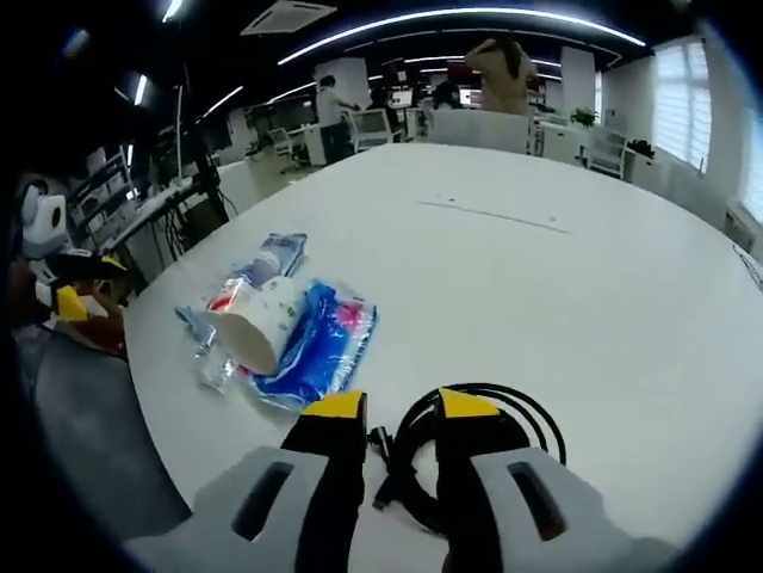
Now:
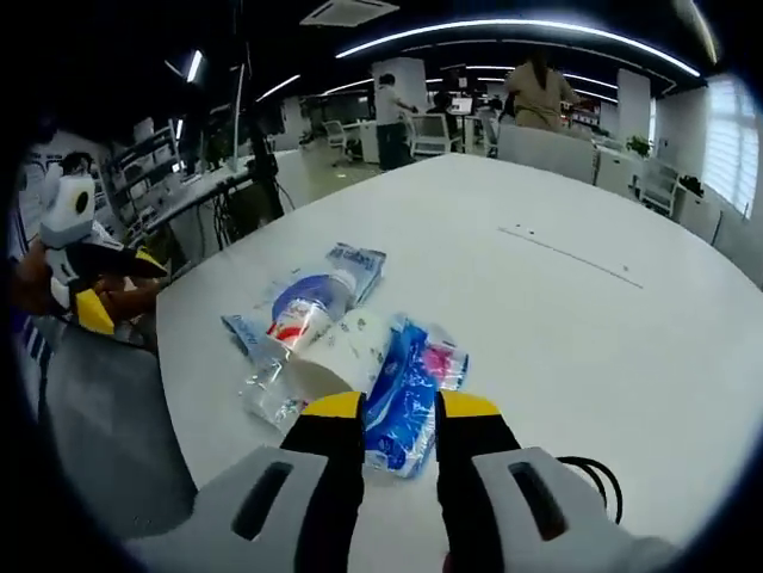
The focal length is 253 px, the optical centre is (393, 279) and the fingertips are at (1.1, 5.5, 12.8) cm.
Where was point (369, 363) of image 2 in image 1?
[278, 315]
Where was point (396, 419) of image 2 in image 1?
[313, 368]
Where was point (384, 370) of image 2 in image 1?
[300, 327]
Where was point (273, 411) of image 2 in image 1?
[215, 376]
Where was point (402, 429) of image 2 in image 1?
[319, 376]
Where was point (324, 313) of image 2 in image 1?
[249, 284]
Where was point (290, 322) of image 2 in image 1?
[222, 296]
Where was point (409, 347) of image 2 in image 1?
[318, 303]
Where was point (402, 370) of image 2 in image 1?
[311, 323]
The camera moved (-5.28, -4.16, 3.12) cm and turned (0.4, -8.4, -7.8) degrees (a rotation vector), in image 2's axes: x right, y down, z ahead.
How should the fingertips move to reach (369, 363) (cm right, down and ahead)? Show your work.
Same point in image 1: (278, 315)
Lens distortion: small
Without the rotation = (278, 315) rotated by (-0.4, 8.4, 7.8) degrees = (316, 302)
Disparity in y = 302 - 363 = -61 px
Pixels from centre = 302 - 279 = 23 px
Depth = (focal length * move down - pixels from centre * move ahead) / disparity = (253 * (-4.16) - 23 * 3.12) / (-61) = (-1052.48 - 71.76) / (-61) = -1124.24 / (-61) = 18.4 cm
Right of the camera: about -1.8 cm
Down from the camera: about 6.4 cm
From the fingertips = (right, down, depth) - fingertips = (-1.8, 6.4, 18.4) - (1.1, 5.5, 12.8) = (-2.9, 0.9, 5.6) cm
Between the fingers? no
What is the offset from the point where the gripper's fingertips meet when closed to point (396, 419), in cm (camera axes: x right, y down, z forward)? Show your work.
Same point in image 1: (313, 368)
Lens distortion: too large to triangulate
Depth: about 17.9 cm
Right of the camera: about 0.2 cm
Down from the camera: about 11.1 cm
From the fingertips = (right, down, depth) - fingertips = (0.2, 11.1, 17.9) - (1.1, 5.5, 12.8) = (-0.9, 5.6, 5.1) cm
Between the fingers? no
